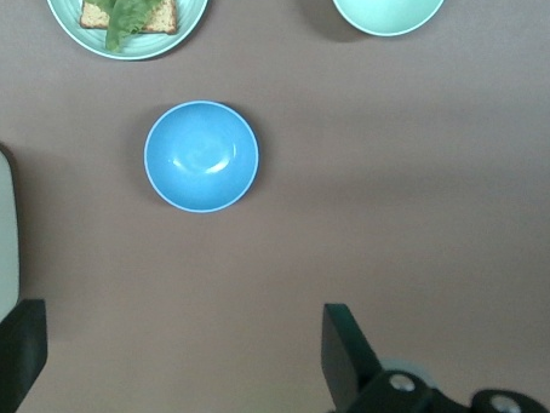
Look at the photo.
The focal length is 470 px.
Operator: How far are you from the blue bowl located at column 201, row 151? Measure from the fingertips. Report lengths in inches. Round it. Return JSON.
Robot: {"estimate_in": 18}
